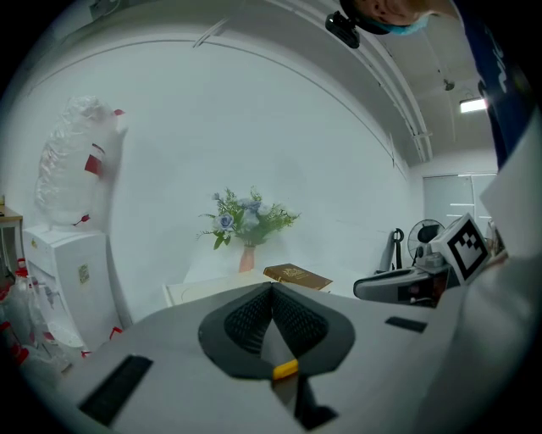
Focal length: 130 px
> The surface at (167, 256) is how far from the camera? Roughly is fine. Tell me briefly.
Maybe 44 cm.
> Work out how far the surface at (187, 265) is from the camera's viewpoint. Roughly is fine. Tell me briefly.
Looks like 48 cm.
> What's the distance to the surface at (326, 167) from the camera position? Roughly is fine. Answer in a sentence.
The depth is 80 cm.
